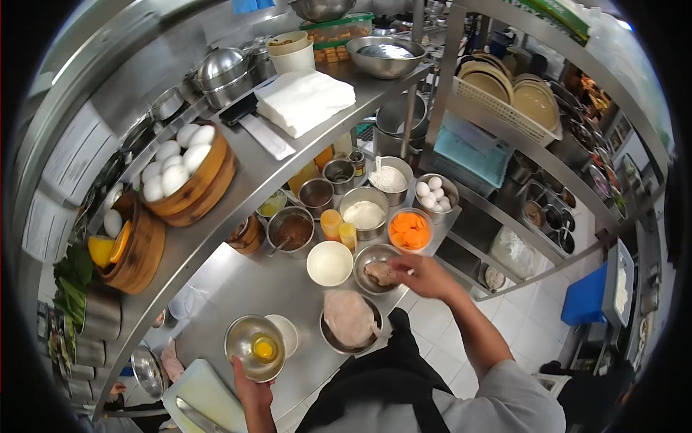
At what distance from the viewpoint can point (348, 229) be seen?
602 millimetres

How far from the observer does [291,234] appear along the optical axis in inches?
28.59

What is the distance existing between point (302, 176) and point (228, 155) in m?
0.464

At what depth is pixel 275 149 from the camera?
0.307 metres

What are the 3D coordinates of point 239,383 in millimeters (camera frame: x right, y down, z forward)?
(-211, 345, 308)

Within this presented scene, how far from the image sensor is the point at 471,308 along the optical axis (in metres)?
0.346

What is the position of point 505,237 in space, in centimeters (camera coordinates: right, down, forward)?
(81.1, 12.8, 89.6)

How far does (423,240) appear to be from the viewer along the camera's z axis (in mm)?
659

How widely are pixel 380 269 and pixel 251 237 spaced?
0.434m

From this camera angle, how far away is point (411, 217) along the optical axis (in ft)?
2.241

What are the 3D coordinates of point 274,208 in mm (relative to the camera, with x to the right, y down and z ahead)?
(-246, -13, 748)

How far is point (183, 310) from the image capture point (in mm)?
617

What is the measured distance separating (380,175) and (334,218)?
26.6 centimetres

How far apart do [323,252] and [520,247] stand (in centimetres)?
102.8

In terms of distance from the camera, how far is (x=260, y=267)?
0.717 m

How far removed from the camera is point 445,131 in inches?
29.92
